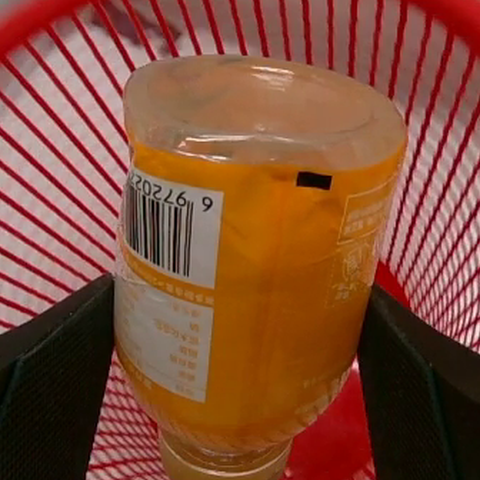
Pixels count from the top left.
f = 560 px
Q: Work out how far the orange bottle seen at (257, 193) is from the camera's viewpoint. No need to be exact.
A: About 0.10 m.
